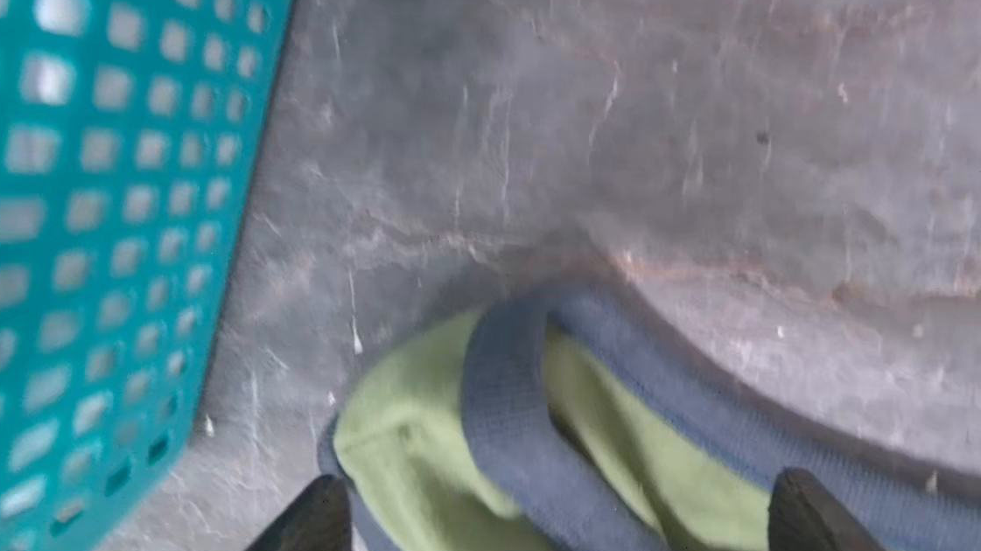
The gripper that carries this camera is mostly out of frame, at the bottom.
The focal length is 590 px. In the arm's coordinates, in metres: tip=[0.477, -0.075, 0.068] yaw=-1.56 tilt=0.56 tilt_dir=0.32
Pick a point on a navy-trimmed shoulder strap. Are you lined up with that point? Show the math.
Navy-trimmed shoulder strap: at (519, 410)
Going straight down, the gripper lands at: (597, 424)
Offset right in the picture ≈ -0.016 m
Offset up in the picture ≈ 0.006 m
Picture right, in the arm's axes = (cos(yaw), sin(yaw)) = (cos(-1.56), sin(-1.56)) = (0.011, -1.000)
Picture up, in the arm's axes = (-sin(yaw), cos(yaw)) = (1.000, 0.011)
Move = offset right × picture right + offset up × picture up = -0.016 × (0.011, -1.000) + 0.006 × (1.000, 0.011) = (0.006, 0.016) m
New position = tip + move = (0.477, -0.075) + (0.006, 0.016) = (0.483, -0.059) m
Distance to move = √(0.006² + 0.016²) = 0.017 m
Lined up (within 0.02 m)? 0.017 < 0.02, so yes
